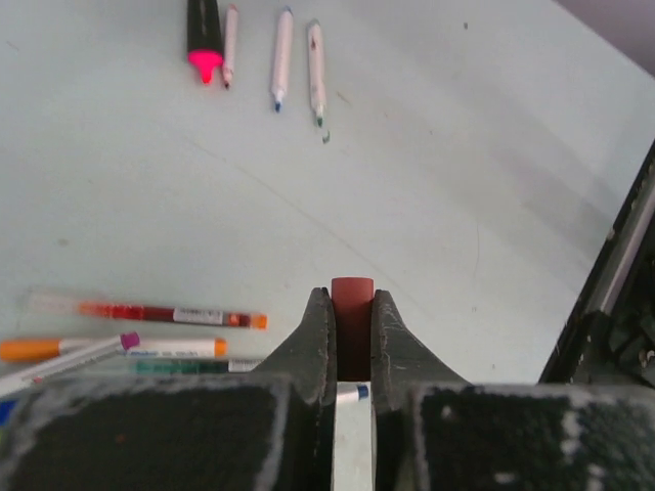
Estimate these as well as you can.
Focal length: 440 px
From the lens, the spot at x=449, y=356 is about 12.5 inches away.
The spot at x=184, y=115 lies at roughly 13.8 inches from the camera.
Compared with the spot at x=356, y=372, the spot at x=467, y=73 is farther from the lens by 12.1 inches.
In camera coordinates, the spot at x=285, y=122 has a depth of 14.4 inches.
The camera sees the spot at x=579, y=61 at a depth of 18.6 inches.
